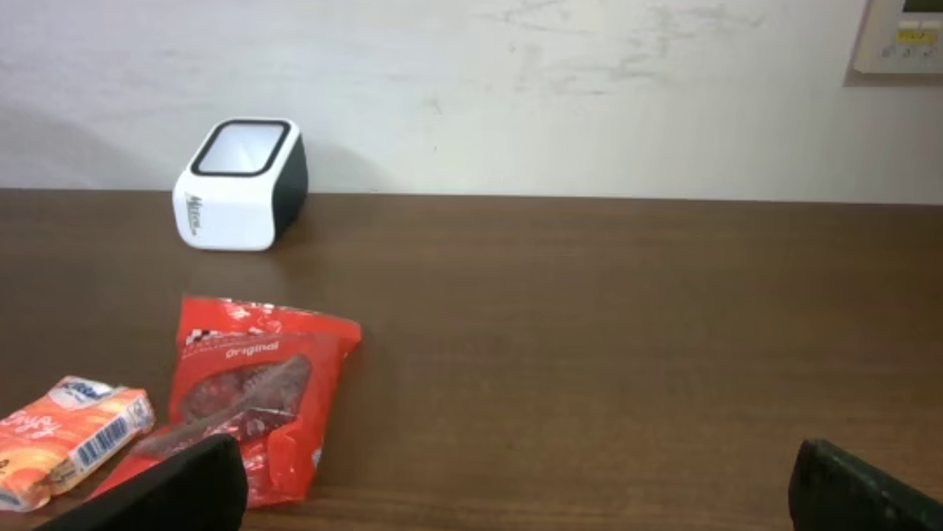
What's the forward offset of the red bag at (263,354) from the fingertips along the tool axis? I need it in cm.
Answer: 20.4 cm from the fingertips.
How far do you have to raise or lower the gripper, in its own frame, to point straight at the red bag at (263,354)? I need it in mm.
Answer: Go 117 mm down.
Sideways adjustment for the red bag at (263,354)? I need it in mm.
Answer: Probably 149 mm left.
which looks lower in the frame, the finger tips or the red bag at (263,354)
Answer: The finger tips are lower in the frame.
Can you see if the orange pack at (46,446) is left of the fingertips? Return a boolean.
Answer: true
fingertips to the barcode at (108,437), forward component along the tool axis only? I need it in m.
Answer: 0.154 m.
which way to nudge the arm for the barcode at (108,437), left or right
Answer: From what I can see, left.
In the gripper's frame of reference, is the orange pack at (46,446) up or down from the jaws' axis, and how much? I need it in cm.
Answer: Move the gripper 12.6 cm down.
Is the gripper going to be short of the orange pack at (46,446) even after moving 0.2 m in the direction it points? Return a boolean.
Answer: false
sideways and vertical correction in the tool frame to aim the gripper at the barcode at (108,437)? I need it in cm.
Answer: Shift 21.3 cm left and 13.5 cm down.
